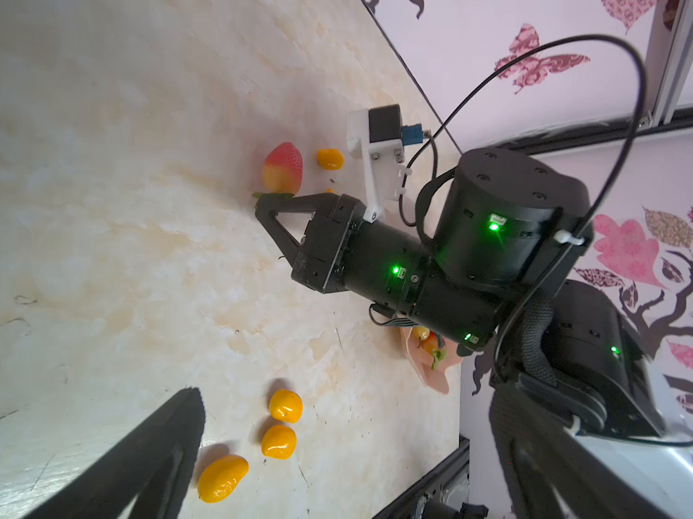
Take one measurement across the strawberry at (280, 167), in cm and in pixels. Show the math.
Real size ≈ 3.6 cm
Opposite edges: (262, 166), (302, 169)
Size in pixels = √((302 − 262)² + (169 − 166)²) = 40 px
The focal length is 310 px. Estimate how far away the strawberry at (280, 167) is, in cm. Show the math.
Distance from the camera = focal length × real size / size in pixels = 310 × 3.6 / 40 = 27.9 cm
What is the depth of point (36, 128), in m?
0.18
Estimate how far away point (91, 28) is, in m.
0.20
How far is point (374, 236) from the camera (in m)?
0.23
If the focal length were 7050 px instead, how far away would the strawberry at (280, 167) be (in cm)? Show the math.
Distance from the camera = focal length × real size / size in pixels = 7050 × 3.6 / 40 = 634.5 cm
